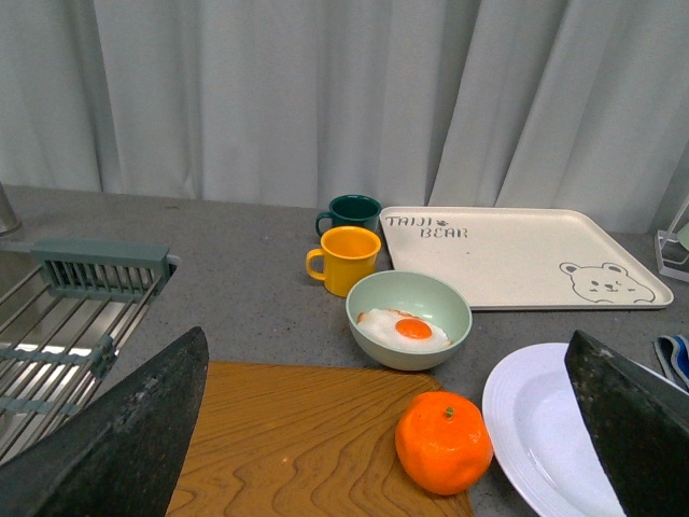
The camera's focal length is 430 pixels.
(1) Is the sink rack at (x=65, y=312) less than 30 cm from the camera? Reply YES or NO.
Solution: NO
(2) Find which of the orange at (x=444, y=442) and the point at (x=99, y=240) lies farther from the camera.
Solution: The point at (x=99, y=240), by depth.
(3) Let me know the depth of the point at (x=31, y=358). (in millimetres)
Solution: I'd say 521 mm.
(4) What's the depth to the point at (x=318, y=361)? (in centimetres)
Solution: Roughly 46.4 cm from the viewpoint.
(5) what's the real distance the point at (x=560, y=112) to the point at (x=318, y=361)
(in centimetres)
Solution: Approximately 53.0 cm.
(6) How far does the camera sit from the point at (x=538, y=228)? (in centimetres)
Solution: It's about 73.3 cm away.
